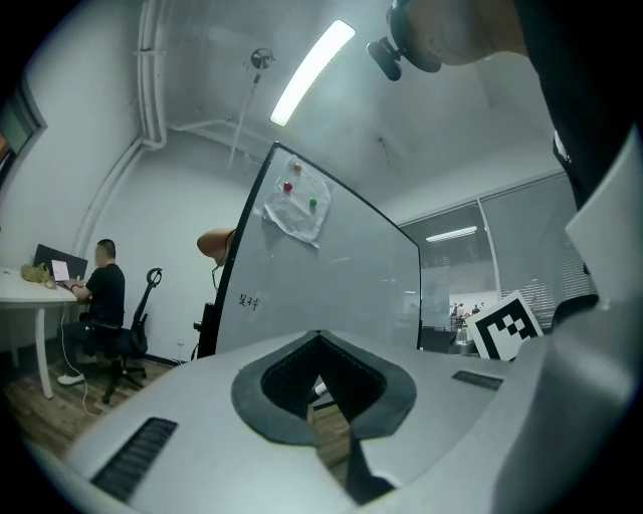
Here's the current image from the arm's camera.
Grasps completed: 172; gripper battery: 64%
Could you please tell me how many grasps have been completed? 172 grasps
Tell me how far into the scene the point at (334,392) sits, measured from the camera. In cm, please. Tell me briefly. About 8.1 cm from the camera.
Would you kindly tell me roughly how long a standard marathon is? About 42.2 kilometres
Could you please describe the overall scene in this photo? This is an indoor room with white walls, exposed pipes and a long ceiling light, seen through a wide-angle lens. A large whiteboard stands in the middle, and a person in dark clothes sits at a desk on the left. Part of another person is visible close to the camera at the upper right.
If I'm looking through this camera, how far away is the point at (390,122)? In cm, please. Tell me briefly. Its depth is about 162.3 cm.
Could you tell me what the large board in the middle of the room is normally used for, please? Writing and drawing with markers
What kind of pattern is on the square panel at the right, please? Black and white blocky squares
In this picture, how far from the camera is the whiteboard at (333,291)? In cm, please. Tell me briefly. 49.3 cm, roughly.
